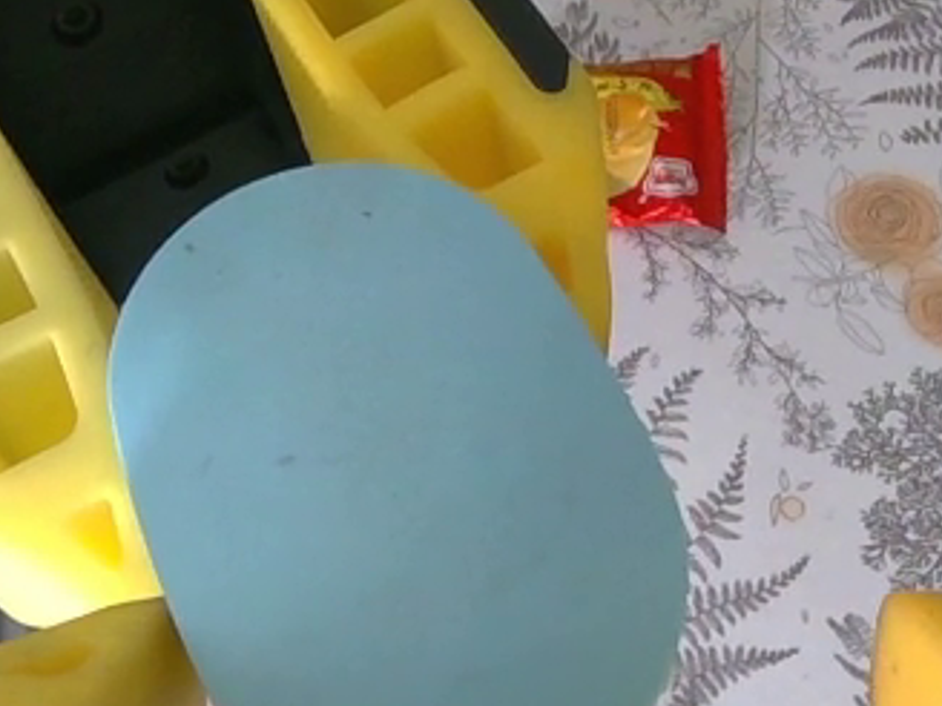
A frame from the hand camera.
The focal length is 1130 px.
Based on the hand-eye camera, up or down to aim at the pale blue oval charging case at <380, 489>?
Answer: up
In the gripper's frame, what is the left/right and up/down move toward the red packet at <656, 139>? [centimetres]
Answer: right: 4.9 / down: 7.7
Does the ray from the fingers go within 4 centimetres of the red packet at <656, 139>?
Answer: no
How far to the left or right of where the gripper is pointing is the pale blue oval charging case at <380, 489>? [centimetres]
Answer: left: 1.2
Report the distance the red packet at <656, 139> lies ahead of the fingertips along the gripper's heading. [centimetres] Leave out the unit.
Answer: 32.6
